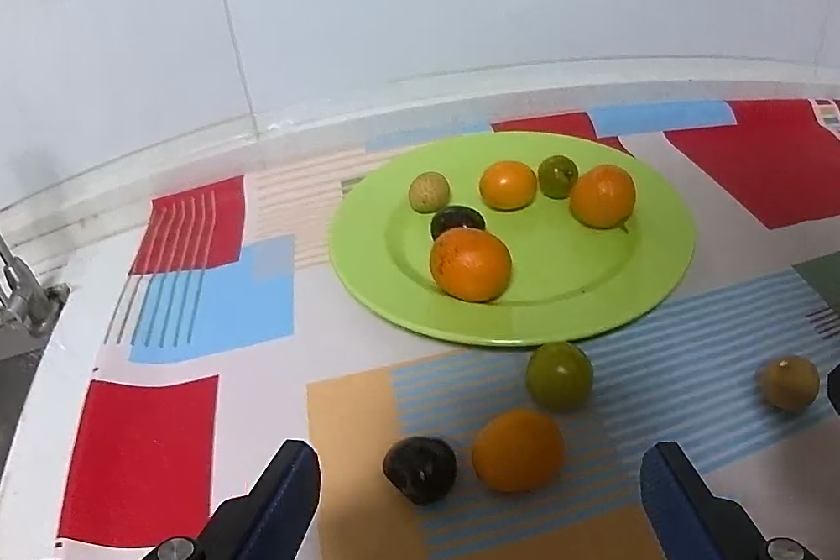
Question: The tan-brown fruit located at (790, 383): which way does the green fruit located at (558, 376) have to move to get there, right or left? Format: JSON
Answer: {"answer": "right"}

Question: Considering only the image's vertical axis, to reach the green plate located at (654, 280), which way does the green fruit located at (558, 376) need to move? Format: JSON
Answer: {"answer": "up"}

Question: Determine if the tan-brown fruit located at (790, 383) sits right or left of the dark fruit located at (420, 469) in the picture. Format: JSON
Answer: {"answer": "right"}

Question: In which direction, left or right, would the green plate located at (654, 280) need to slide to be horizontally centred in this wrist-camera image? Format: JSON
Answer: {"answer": "left"}

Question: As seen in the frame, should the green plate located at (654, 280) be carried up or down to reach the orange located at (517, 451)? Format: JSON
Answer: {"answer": "down"}

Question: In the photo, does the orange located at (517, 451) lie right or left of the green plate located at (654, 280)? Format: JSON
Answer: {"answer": "left"}

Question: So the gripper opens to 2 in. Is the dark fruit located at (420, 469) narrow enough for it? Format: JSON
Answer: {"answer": true}

